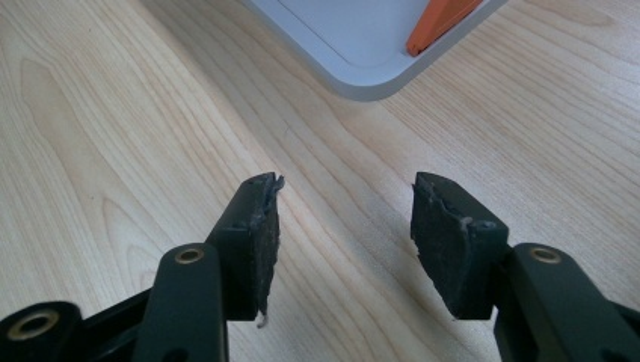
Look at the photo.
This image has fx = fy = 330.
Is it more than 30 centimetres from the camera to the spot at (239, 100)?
no

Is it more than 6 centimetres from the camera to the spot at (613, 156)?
yes

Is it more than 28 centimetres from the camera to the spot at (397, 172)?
no

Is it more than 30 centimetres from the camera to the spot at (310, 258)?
no

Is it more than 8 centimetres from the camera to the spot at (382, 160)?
yes

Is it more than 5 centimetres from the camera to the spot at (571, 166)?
yes

